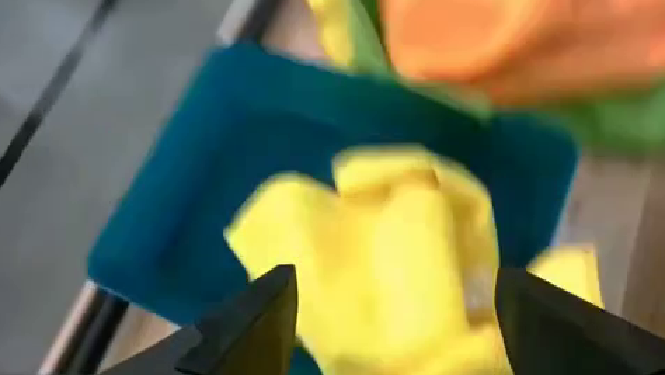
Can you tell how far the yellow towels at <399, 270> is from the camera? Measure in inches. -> 8.8 inches
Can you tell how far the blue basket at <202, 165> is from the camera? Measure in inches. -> 14.0 inches
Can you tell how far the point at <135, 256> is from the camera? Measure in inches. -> 12.6 inches
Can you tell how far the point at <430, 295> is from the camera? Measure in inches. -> 8.1 inches
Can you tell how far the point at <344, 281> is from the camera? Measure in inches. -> 8.9 inches
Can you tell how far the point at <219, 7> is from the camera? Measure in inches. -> 68.8 inches
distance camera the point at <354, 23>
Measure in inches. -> 12.3 inches
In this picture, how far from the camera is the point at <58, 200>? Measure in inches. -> 62.2 inches
